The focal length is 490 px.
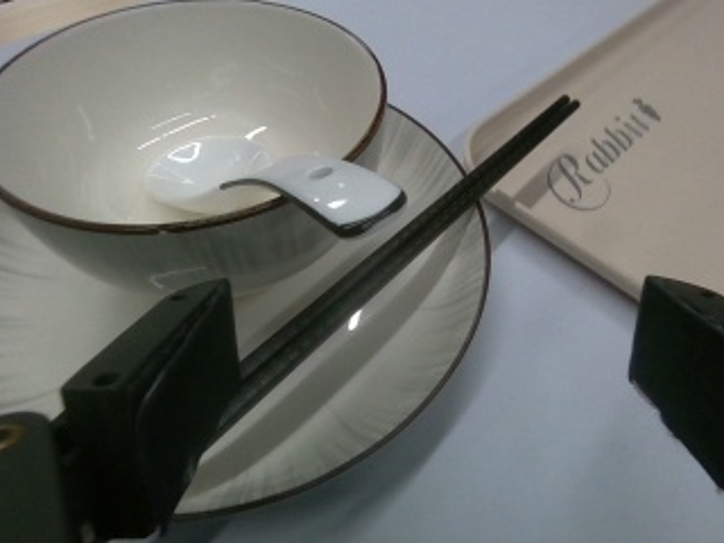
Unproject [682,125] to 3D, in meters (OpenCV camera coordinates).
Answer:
(0.172, -0.078, 0.253)

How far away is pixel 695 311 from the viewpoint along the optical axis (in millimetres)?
76

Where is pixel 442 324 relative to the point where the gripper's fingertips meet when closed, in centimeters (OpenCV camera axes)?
(1.2, 1.0, 5.1)

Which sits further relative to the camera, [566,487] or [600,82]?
[600,82]

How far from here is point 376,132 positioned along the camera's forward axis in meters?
0.14

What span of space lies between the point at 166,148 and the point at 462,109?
151 millimetres

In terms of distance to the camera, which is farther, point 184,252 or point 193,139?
point 193,139

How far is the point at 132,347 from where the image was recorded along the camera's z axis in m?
0.07

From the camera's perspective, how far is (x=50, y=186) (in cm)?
15.3

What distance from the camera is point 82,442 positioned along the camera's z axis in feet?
0.21

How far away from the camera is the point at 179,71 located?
185 mm

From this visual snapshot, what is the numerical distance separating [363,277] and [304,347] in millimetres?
28

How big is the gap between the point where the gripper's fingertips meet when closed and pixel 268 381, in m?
0.05

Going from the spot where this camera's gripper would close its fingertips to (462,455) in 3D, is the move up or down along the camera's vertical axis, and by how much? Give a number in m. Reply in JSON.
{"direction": "down", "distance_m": 0.052}

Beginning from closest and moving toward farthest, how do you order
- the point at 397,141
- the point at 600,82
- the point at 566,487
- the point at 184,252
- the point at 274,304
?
1. the point at 184,252
2. the point at 566,487
3. the point at 274,304
4. the point at 397,141
5. the point at 600,82

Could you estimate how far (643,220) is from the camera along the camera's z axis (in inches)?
8.39

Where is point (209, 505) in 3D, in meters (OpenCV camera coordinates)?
(-0.038, 0.058, 0.123)

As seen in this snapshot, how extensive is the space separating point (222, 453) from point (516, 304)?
118mm

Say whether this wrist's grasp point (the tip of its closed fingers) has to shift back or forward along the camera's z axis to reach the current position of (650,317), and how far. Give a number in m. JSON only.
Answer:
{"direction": "back", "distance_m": 0.027}

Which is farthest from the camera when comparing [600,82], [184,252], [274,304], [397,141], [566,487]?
[600,82]

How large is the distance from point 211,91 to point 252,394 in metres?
0.12

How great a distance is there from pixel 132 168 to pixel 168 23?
0.178 feet

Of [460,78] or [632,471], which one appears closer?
[632,471]

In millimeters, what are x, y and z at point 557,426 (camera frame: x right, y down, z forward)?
(66, 52, 161)

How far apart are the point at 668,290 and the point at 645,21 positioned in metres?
0.31

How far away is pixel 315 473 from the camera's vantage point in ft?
0.42

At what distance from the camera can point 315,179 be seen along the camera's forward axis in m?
0.11
